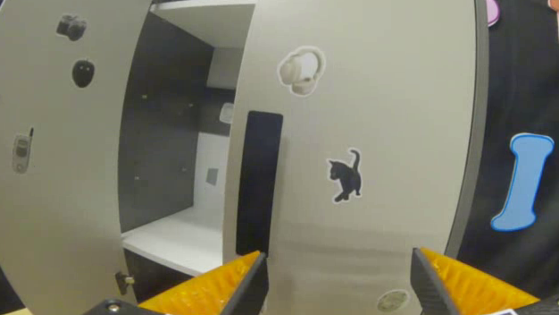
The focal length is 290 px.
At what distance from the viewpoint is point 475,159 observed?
0.232 meters

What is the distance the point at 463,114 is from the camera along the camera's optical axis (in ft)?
0.750

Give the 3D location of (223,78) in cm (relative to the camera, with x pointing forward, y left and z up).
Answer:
(64.4, 13.8, 20.8)

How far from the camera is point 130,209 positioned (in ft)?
1.522

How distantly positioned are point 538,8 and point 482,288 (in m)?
0.856

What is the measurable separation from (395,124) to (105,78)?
386 mm

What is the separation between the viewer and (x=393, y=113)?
0.775 feet

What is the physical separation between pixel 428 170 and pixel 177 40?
0.508 m

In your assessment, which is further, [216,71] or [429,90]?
[216,71]

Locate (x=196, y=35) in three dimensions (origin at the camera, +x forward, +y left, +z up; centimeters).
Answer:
(53.3, 18.5, 28.2)

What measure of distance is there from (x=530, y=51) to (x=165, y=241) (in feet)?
3.106

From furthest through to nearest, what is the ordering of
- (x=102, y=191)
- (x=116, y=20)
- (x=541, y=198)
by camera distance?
1. (x=541, y=198)
2. (x=102, y=191)
3. (x=116, y=20)

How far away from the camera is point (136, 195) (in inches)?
18.79

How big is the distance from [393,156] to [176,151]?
48.7 cm

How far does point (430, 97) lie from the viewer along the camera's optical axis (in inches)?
9.08

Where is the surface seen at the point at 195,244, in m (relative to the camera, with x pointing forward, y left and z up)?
(0.477, 0.156, -0.177)

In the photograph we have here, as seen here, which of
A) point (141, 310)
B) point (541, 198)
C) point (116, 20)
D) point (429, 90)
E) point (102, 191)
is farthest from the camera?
point (541, 198)

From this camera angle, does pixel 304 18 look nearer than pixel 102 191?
Yes

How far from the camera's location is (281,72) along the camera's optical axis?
243 mm

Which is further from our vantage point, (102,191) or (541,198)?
(541,198)

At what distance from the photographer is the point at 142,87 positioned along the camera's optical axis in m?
0.441

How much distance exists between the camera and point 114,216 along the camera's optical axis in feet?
1.337

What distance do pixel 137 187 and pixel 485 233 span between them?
0.809 meters
